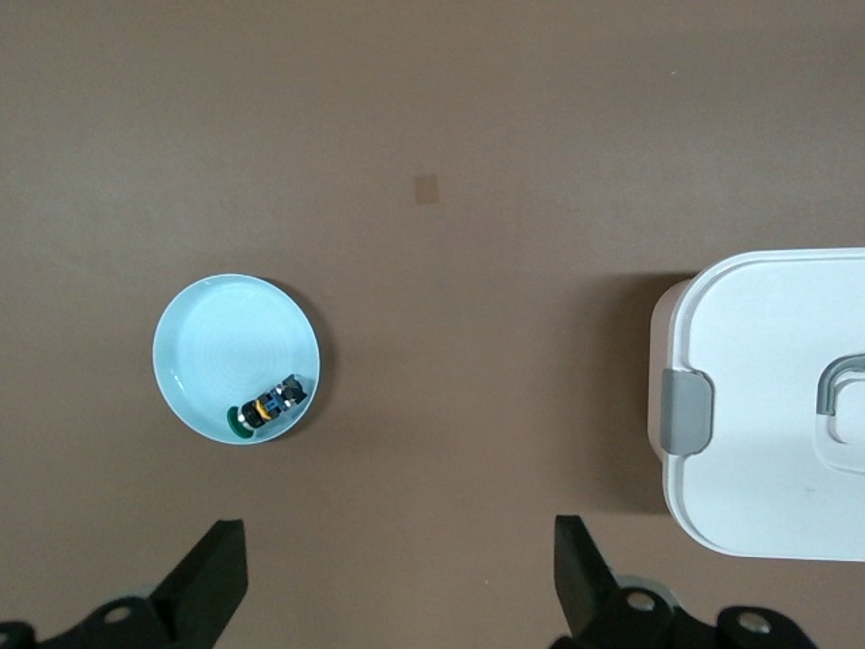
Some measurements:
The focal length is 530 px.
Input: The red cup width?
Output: not found
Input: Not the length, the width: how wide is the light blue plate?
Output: 0.187m
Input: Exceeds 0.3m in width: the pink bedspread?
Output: not in frame
